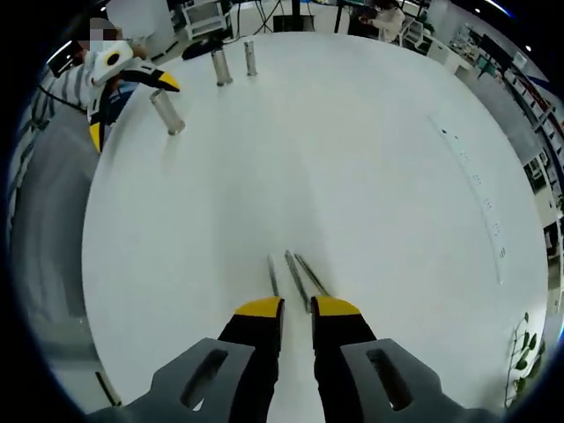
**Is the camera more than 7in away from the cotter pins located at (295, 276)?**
no

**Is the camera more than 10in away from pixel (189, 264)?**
no

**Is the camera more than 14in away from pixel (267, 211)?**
no

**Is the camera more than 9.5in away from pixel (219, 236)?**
no

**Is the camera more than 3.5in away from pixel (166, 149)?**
yes

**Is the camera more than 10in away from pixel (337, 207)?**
no

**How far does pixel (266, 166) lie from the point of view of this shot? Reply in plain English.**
6.7in from the camera.

